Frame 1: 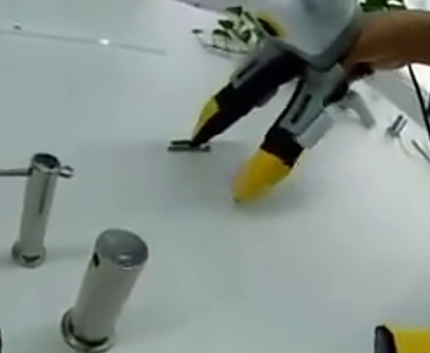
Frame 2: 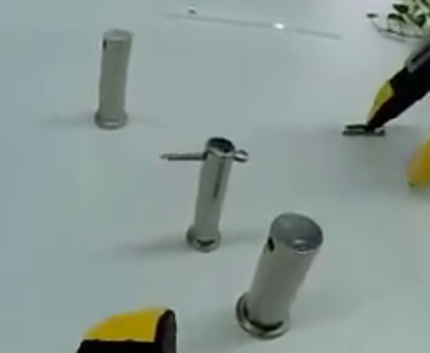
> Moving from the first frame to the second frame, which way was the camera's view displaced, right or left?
Left.
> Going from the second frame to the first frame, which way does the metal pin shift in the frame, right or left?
Left.
